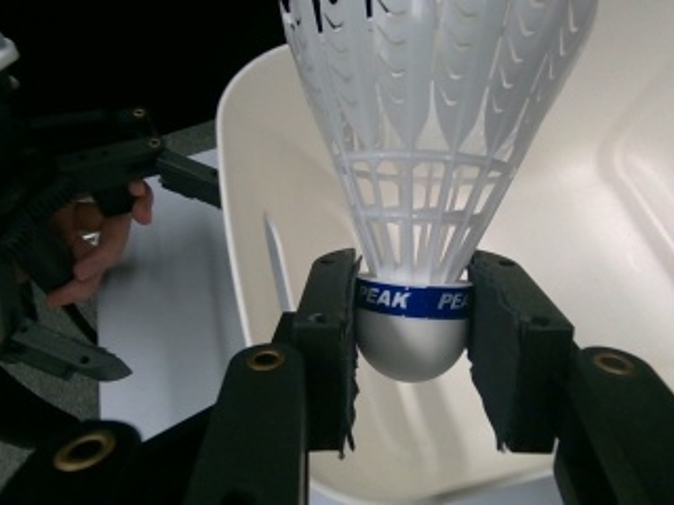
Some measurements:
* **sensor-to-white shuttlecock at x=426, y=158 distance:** 71 mm
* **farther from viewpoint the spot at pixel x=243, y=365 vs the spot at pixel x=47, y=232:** The spot at pixel x=47, y=232
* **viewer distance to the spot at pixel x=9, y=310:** 184 mm
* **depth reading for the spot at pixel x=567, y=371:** 67 mm
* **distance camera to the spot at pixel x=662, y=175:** 277 mm
